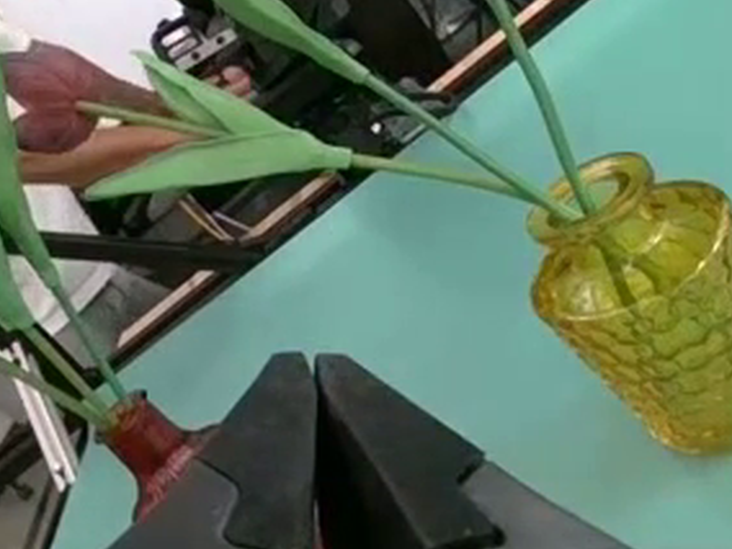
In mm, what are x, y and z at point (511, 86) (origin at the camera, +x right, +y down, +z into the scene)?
(116, -155, 705)

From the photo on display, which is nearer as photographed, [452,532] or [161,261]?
[452,532]

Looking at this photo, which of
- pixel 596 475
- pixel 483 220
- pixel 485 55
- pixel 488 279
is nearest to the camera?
pixel 596 475

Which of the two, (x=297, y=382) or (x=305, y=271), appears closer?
(x=297, y=382)

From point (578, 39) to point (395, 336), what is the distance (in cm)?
32.1

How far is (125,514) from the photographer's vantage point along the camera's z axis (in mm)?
576

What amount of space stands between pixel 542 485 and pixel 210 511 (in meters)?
0.307

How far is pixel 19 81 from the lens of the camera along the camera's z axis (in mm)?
311

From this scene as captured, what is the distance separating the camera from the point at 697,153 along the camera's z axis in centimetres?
46.6

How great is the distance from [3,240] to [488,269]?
0.298m

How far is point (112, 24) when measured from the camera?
3.115 metres

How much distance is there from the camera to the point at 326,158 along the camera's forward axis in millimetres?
314

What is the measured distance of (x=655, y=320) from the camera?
0.915 ft

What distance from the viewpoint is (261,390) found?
0.090 metres

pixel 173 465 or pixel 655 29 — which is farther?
pixel 655 29

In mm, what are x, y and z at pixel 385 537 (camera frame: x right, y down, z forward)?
(1, 22, 73)

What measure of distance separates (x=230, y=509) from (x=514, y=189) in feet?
0.824

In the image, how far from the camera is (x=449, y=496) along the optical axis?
0.230 feet

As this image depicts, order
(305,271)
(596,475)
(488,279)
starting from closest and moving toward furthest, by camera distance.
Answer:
(596,475) → (488,279) → (305,271)

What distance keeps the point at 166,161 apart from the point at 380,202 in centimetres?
40.0

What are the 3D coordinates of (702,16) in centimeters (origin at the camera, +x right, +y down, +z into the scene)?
(22.0, -17.2, 58.6)

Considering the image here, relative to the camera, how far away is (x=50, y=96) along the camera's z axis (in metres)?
0.320

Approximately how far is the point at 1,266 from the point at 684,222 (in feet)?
0.764
